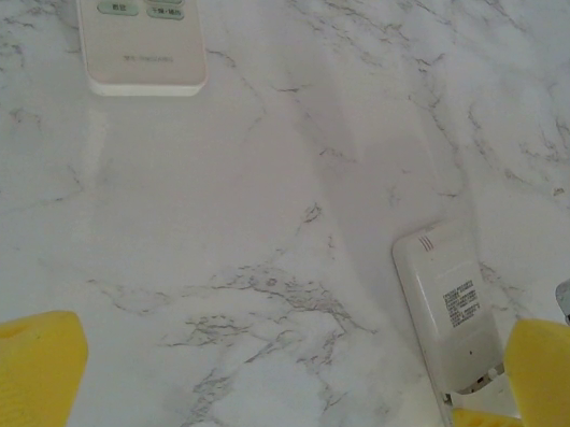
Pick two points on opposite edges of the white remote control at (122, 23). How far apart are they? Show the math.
Real size ≈ 5.3 cm
Edges: (79, 28), (197, 15)
Size in the image = √((197 - 79)² + (28 - 15)²) = 119 px
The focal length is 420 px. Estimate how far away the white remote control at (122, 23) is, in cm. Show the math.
Distance = focal length · real size / size in the image = 420 · 5.3 / 119 = 18.7 cm
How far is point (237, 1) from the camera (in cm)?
23.2
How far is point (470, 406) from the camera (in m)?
0.243
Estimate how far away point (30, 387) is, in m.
0.077
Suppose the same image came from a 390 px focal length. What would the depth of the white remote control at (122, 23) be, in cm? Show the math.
Distance = focal length · real size / size in the image = 390 · 5.3 / 119 = 17.4 cm
